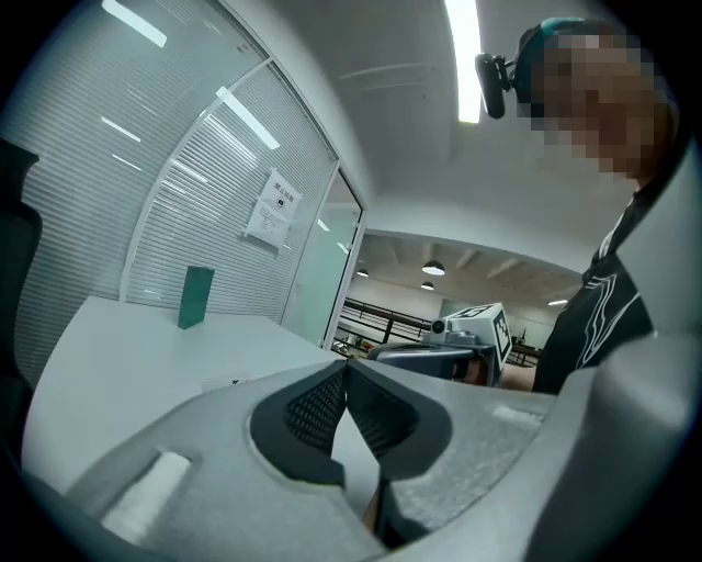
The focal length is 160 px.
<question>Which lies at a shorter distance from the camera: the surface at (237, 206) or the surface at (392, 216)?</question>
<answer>surface at (237, 206)</answer>
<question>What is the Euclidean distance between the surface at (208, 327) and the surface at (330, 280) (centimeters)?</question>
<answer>148.1</answer>
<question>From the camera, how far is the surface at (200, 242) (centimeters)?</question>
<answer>68.2</answer>
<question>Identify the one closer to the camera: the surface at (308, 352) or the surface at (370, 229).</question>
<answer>surface at (308, 352)</answer>
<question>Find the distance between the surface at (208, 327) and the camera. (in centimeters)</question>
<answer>60.7</answer>
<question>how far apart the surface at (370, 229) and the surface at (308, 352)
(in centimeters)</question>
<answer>211.3</answer>
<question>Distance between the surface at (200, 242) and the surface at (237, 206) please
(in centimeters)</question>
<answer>29.5</answer>
